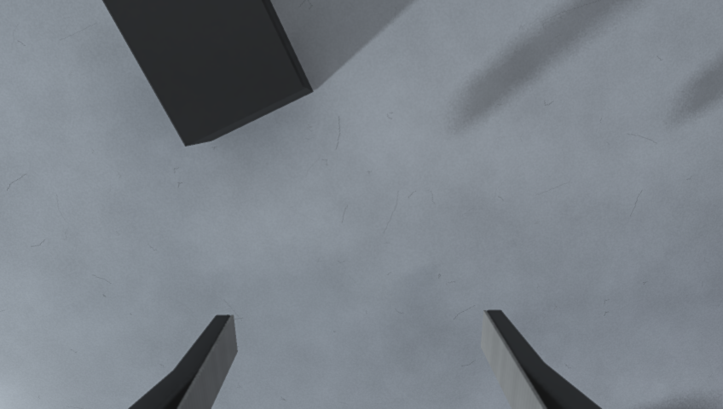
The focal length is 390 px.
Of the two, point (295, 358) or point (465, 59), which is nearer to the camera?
point (465, 59)

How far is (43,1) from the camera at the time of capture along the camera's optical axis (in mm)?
142

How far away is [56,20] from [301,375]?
0.173 meters

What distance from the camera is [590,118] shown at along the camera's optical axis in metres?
0.156

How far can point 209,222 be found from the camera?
0.162m

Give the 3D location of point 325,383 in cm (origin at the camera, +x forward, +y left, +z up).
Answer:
(18.1, 1.7, -8.3)

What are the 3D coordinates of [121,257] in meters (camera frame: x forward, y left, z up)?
(0.165, 0.102, -0.023)

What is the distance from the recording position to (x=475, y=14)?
146 millimetres

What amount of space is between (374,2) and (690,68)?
0.413 feet

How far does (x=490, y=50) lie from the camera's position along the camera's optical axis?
0.149m

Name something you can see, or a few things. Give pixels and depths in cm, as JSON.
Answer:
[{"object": "box", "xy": [211, 60], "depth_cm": 12.3}]

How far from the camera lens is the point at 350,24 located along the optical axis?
14.6 cm

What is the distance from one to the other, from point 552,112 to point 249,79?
0.116m

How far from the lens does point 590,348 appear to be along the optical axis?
0.180 meters

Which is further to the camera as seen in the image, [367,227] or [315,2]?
[367,227]

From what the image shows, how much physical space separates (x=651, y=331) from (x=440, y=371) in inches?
3.89

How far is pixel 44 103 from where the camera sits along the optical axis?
15.0 cm

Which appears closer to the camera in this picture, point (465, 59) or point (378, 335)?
point (465, 59)
